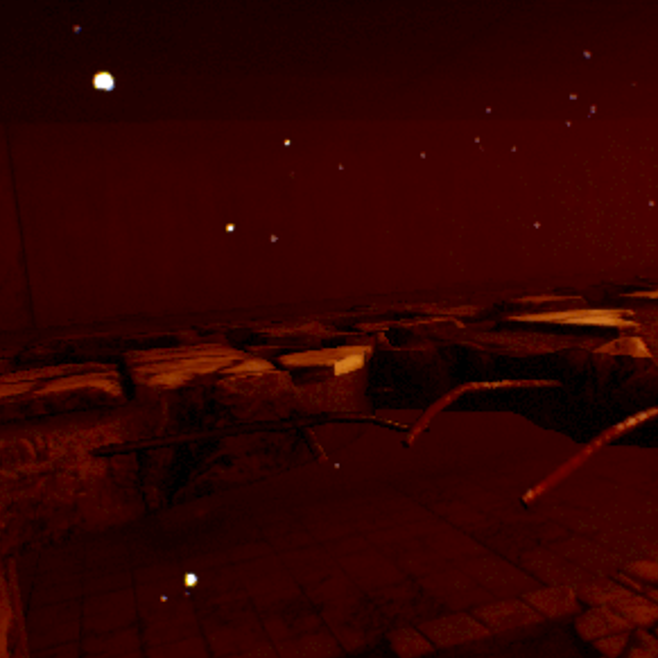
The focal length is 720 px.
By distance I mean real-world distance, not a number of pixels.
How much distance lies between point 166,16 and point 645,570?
6.94 meters

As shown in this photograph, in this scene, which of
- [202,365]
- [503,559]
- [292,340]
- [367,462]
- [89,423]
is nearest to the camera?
[89,423]

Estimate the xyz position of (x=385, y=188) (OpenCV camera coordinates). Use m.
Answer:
(0.95, -2.18, 11.42)

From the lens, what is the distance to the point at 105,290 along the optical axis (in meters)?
10.3

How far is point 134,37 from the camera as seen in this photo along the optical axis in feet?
22.7

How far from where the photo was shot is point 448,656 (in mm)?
6113

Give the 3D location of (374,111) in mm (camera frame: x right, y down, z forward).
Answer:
(721, -3130, 10613)

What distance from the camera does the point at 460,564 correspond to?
26.1ft

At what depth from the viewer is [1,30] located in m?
6.56

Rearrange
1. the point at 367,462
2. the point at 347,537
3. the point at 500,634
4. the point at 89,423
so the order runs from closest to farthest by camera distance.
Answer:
the point at 89,423 < the point at 500,634 < the point at 347,537 < the point at 367,462

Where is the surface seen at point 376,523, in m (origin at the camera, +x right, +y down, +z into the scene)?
(0.69, 2.64, 9.63)

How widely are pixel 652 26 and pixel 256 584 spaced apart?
739cm

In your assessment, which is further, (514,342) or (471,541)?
(471,541)

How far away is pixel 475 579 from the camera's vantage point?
751cm

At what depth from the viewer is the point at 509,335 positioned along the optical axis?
10.3 feet

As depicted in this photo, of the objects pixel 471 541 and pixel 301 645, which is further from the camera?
pixel 471 541

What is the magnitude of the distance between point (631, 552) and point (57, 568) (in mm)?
6988

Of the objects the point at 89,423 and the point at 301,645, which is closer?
the point at 89,423

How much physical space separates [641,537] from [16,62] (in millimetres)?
8345

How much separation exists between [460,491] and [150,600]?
467 centimetres

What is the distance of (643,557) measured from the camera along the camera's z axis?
296 inches

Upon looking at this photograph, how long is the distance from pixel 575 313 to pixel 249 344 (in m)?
1.68

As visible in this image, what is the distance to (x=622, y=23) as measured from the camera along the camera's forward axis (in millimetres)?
7285
